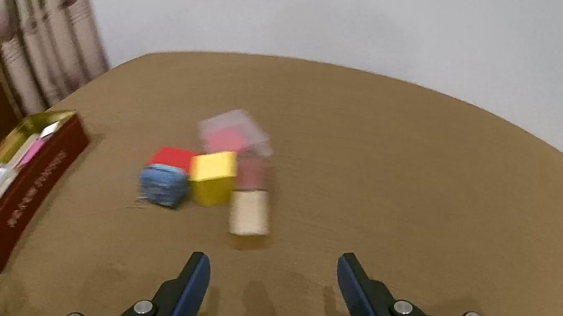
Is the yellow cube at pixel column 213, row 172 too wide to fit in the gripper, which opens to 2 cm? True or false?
True

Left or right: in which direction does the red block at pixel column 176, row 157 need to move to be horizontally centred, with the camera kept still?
Right

